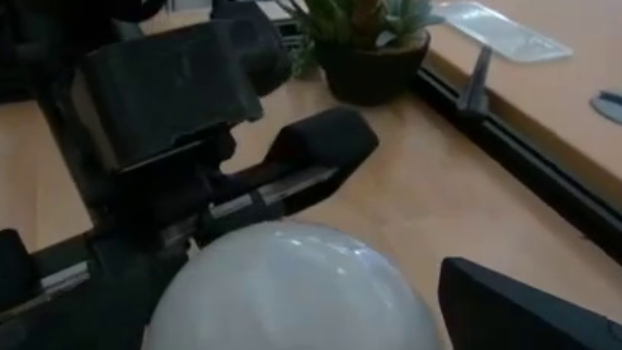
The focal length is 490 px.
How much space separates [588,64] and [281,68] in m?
0.51

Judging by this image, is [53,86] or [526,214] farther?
[526,214]

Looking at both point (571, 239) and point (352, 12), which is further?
point (352, 12)

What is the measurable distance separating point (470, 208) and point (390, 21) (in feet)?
0.52

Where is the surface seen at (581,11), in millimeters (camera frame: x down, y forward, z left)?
(-214, 693, -351)

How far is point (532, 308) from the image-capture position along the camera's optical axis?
0.274ft

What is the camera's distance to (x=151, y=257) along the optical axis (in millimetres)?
170

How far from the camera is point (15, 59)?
0.18 meters

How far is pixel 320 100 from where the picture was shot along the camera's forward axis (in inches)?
18.00

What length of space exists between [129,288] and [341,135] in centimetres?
13.6

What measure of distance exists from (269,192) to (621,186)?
308 mm

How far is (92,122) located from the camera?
0.14 m

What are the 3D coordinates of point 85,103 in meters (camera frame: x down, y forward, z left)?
(-0.021, 0.138, 0.067)

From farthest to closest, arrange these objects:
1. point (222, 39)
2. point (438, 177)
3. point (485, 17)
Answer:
point (485, 17), point (438, 177), point (222, 39)

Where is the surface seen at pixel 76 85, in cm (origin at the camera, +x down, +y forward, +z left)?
(-2.7, 14.1, 7.1)

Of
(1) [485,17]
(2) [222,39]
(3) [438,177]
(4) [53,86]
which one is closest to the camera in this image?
(2) [222,39]

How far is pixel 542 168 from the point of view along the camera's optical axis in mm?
367

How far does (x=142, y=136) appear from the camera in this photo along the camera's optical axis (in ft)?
0.43

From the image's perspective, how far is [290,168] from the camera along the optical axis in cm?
20.8

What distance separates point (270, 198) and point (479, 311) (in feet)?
0.38

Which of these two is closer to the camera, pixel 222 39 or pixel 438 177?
pixel 222 39

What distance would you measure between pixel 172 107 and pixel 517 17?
2.081 feet

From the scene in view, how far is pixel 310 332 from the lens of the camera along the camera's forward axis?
9.3cm
